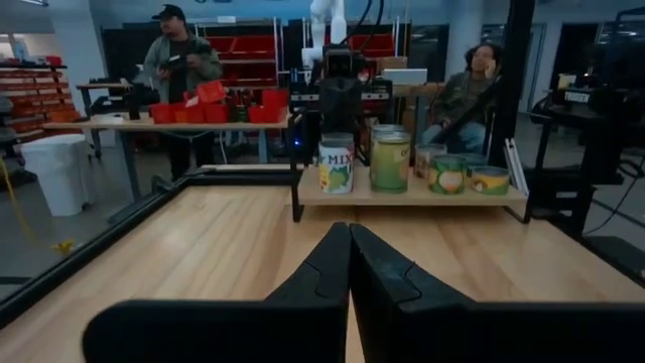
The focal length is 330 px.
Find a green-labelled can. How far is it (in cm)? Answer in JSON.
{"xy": [390, 150], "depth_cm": 56.8}
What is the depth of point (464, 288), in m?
0.402
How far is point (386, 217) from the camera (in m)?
0.603
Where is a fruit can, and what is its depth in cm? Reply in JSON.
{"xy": [335, 161], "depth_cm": 57.6}
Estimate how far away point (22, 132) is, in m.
3.610
